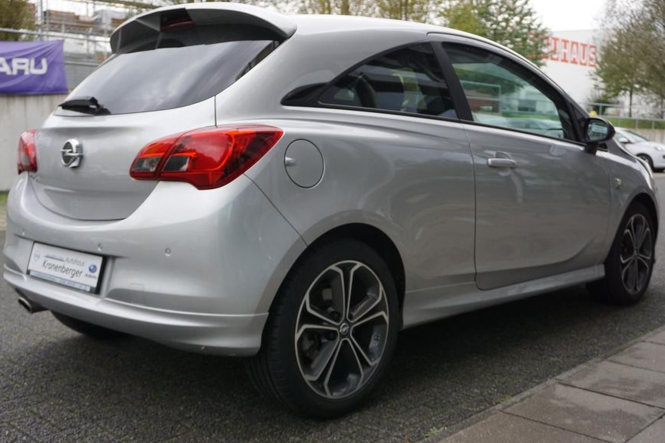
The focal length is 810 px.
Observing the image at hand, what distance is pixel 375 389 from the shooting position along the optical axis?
3.61 metres

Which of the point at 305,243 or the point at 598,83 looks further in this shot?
the point at 598,83

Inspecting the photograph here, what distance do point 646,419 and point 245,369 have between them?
5.30 ft

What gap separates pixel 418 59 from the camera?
385 centimetres

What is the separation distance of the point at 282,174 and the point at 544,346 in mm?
2188

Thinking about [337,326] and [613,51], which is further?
[613,51]

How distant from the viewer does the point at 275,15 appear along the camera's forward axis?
3.38 meters

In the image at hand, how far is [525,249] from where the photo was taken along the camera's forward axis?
4258 mm

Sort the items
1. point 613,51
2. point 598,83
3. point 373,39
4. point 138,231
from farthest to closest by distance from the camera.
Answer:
point 598,83 > point 613,51 > point 373,39 > point 138,231

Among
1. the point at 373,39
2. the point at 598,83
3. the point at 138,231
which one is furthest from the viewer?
the point at 598,83

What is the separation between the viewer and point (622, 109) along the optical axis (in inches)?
1670

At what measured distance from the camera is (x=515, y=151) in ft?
13.7

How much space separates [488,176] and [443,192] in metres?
0.39

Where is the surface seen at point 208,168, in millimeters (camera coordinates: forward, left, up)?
(2930, 452, 192)

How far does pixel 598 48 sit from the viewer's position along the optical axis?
195ft

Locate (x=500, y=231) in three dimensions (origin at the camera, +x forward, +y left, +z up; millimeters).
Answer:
(4051, -847, -52)

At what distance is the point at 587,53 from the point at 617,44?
28.3m

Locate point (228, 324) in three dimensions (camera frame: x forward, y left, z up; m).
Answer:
(2.95, 0.38, -0.37)

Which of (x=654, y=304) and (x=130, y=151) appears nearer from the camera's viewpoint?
(x=130, y=151)

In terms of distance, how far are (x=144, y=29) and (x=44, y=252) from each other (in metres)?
1.11

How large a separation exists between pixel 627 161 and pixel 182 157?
340cm

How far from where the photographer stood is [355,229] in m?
3.36

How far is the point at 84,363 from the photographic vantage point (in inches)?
159
